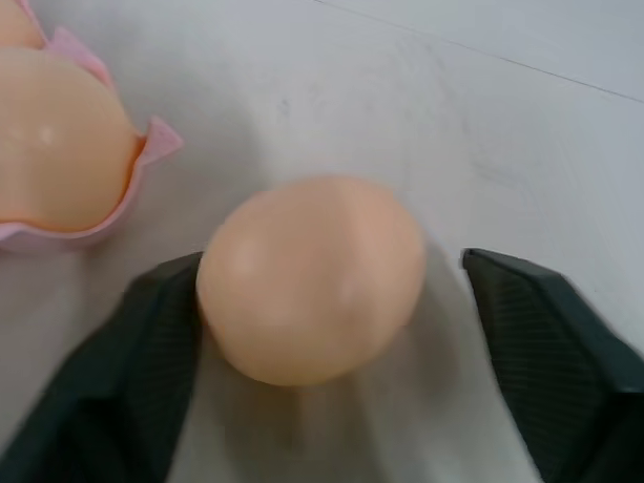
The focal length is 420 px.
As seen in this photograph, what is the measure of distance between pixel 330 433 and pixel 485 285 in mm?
45

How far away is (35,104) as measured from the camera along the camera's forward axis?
0.078m

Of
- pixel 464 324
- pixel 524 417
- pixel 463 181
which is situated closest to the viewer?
pixel 524 417

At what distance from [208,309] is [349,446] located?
0.133 feet

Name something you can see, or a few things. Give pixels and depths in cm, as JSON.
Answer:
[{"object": "egg", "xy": [311, 279], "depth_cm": 7.3}]

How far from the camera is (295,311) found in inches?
2.79

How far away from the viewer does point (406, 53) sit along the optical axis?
0.159 metres

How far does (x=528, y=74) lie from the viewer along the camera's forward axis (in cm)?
16.2

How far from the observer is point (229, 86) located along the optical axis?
139 mm

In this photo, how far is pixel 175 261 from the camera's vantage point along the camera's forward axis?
0.083 metres

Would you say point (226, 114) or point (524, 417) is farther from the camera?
point (226, 114)

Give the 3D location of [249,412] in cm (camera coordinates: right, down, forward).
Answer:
(-1.5, 3.6, 8.6)

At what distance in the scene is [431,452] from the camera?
3.31 inches

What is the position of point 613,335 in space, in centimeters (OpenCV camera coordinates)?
(4.5, 1.5, 6.3)

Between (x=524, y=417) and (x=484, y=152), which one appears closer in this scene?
(x=524, y=417)

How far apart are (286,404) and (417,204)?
0.068 m

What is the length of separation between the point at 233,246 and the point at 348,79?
0.313 ft

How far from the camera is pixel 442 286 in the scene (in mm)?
105
